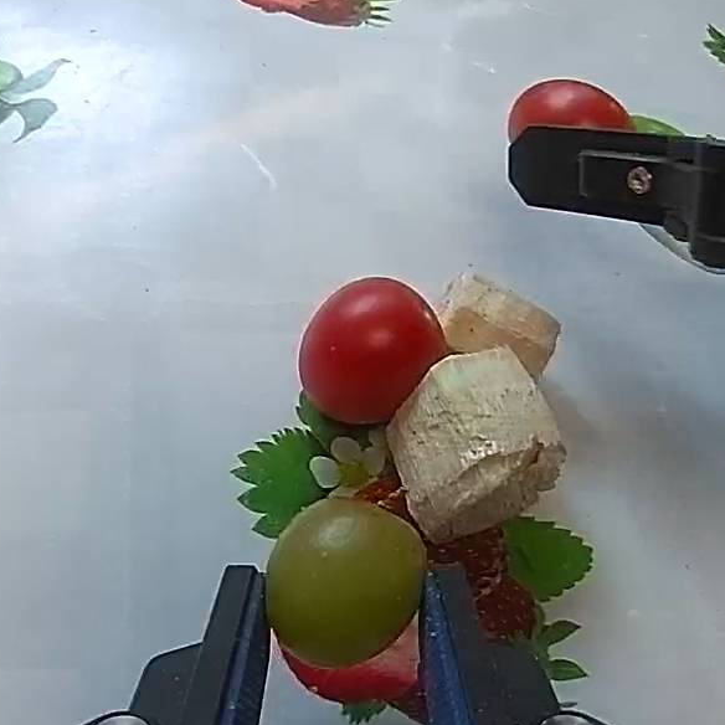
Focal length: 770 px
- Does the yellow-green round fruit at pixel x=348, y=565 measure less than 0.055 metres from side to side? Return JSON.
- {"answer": true}
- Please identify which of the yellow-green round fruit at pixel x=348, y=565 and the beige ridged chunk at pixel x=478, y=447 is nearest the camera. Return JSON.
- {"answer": "yellow-green round fruit"}
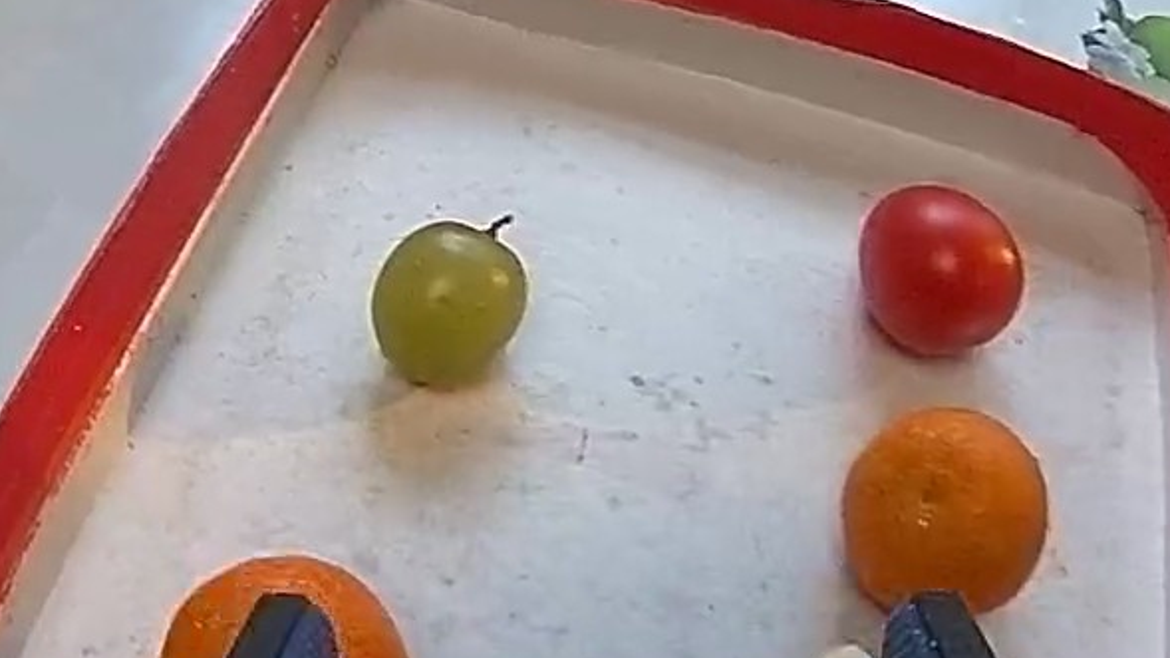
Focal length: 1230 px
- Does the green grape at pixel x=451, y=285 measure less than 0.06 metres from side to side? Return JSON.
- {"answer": true}
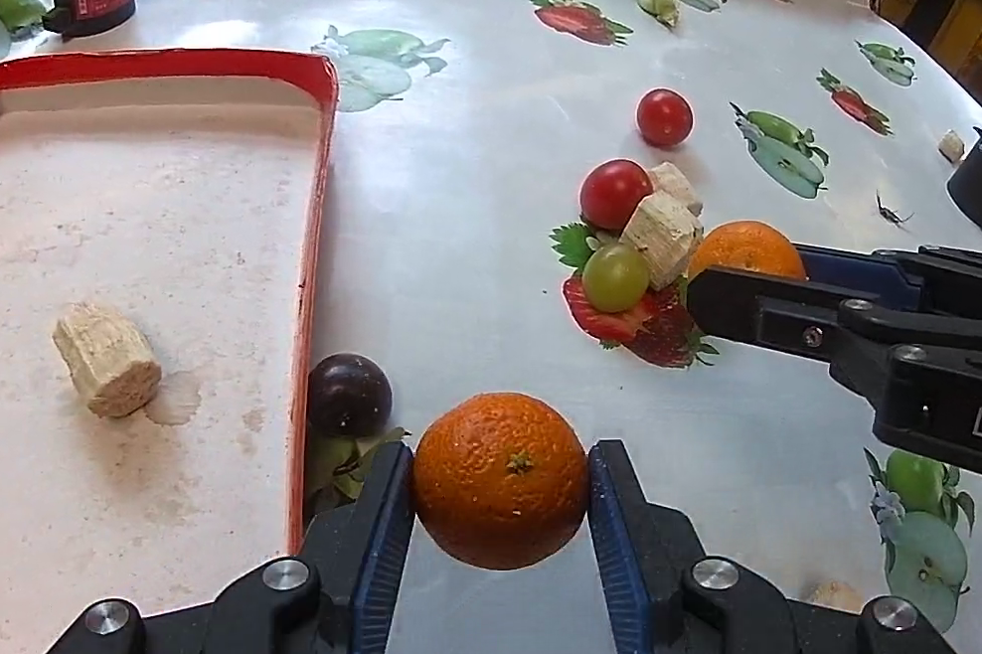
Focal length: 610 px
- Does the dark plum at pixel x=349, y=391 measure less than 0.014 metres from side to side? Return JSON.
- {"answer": false}
